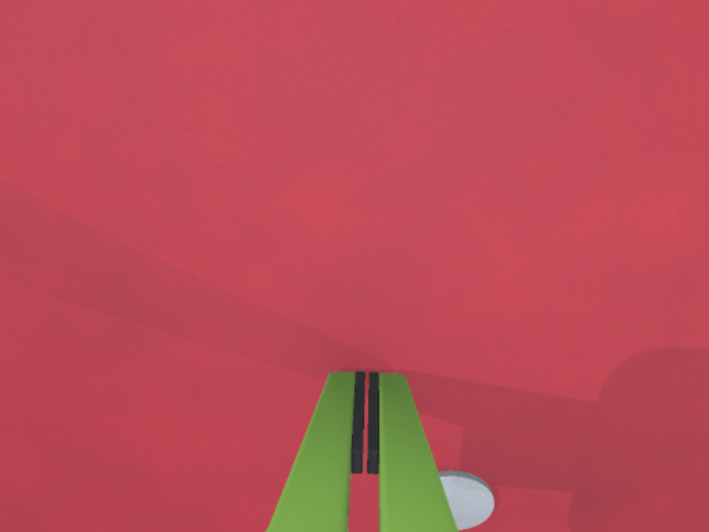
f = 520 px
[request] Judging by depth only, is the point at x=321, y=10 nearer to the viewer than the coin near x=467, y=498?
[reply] yes
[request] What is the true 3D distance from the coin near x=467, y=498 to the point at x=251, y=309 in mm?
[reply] about 71 mm
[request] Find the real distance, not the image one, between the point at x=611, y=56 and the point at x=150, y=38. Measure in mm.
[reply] about 73 mm
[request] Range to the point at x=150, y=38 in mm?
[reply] about 85 mm
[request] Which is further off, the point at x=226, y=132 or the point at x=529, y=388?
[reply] the point at x=529, y=388
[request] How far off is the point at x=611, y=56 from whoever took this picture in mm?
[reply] about 80 mm
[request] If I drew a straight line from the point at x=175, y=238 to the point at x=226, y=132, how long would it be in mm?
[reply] about 25 mm
